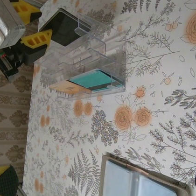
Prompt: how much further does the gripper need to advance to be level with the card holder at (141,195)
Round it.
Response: I'd say 0.11 metres.

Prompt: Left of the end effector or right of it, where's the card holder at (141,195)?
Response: right

